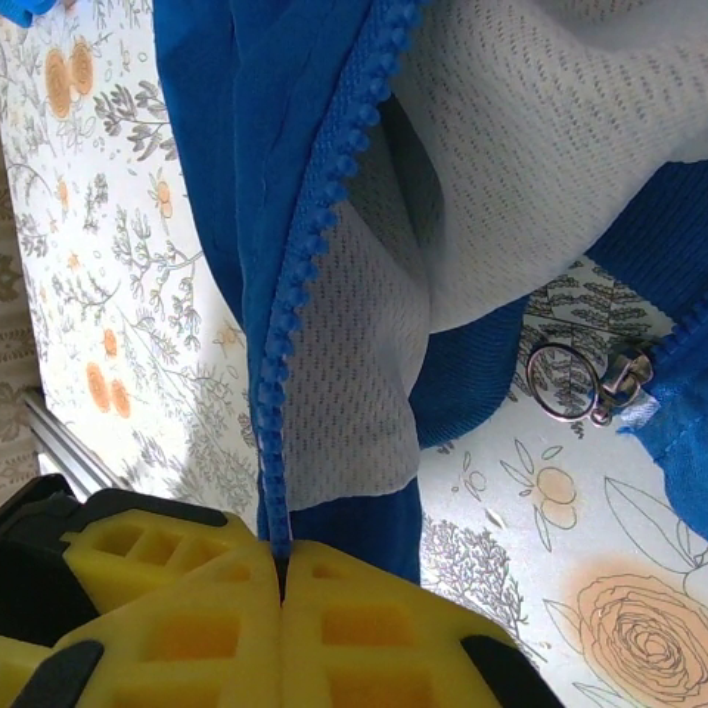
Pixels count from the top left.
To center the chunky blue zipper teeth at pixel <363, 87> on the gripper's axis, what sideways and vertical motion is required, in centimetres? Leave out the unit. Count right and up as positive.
0.9, 7.2
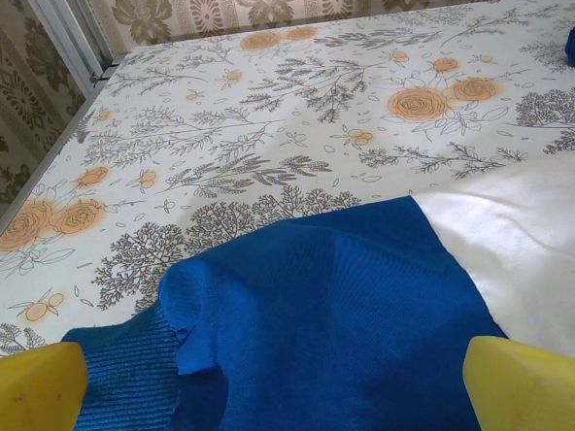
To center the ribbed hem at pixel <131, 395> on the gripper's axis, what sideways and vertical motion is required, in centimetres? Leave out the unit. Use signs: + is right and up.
-4.9, -3.9
